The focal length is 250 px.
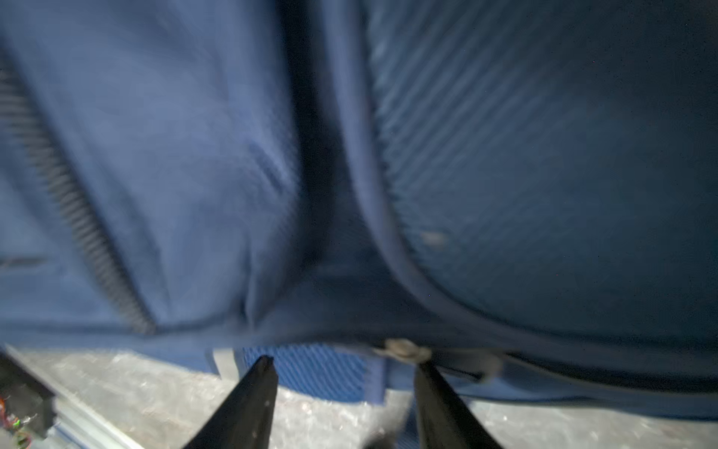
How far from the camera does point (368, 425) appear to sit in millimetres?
153

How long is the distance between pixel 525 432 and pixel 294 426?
137mm

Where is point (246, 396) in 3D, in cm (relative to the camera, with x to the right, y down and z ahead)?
(-2.8, 4.6, 7.1)

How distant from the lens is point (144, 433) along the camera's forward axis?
0.766 feet

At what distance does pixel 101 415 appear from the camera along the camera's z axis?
24.9cm

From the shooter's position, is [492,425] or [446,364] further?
[492,425]

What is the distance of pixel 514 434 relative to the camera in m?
0.13

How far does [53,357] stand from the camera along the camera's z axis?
248 mm

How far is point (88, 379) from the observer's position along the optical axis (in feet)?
0.78

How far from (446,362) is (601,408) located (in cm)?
6.2

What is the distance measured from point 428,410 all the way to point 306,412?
0.388 ft

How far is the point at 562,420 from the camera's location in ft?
0.39

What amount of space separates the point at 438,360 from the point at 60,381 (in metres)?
0.38

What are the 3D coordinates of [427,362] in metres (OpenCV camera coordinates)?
(0.029, 0.046, 0.089)

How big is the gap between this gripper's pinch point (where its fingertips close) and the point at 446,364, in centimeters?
4.2

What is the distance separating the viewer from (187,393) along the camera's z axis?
0.20 metres

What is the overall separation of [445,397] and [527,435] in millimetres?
100

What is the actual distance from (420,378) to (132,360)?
24.4 cm

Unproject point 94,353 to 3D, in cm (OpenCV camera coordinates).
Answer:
(-22.3, 10.8, 22.4)

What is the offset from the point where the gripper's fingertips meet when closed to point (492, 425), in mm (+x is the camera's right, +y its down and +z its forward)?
(78, 47, 36)

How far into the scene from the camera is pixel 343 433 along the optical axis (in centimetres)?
16.0
